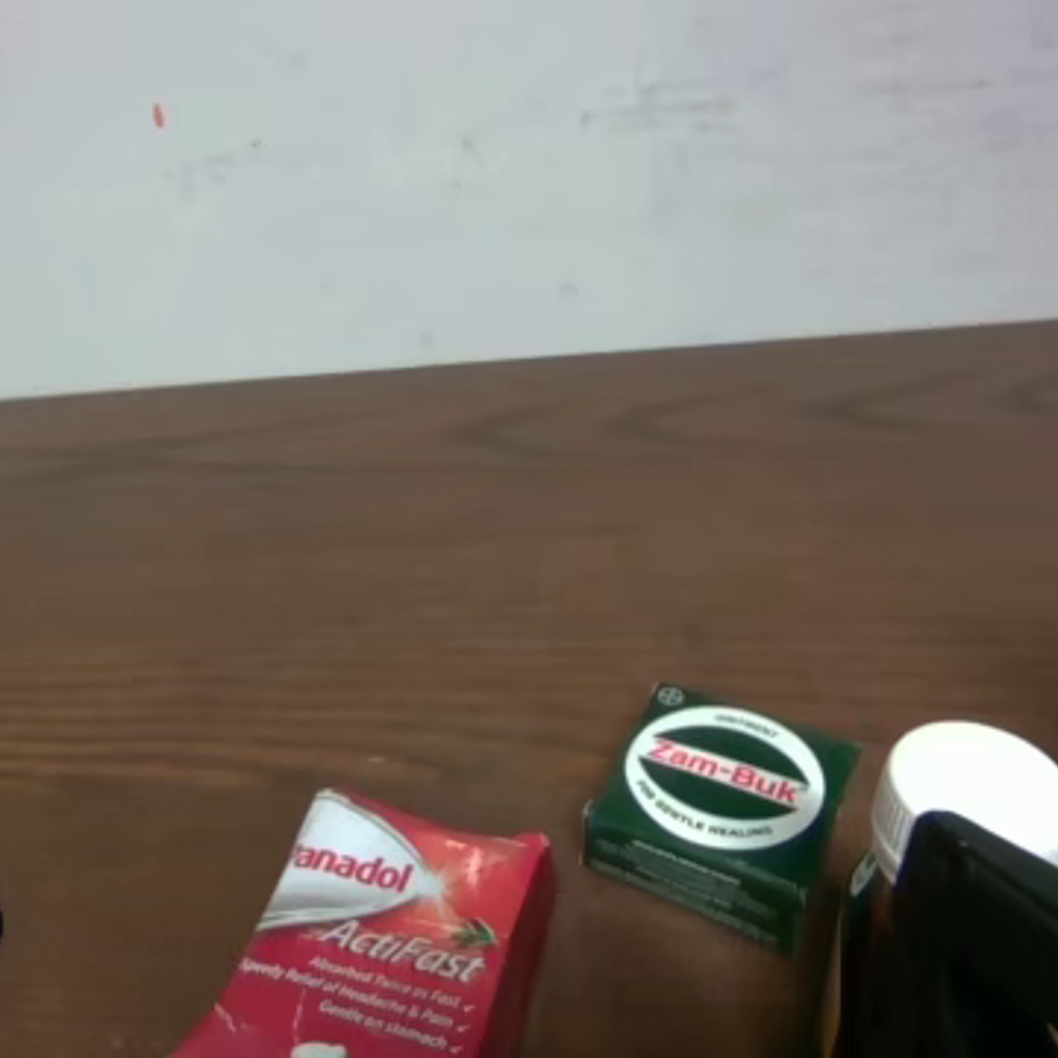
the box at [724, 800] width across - 6 cm.
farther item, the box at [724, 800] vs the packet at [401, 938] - The box.
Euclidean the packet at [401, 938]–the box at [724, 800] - 10 cm.
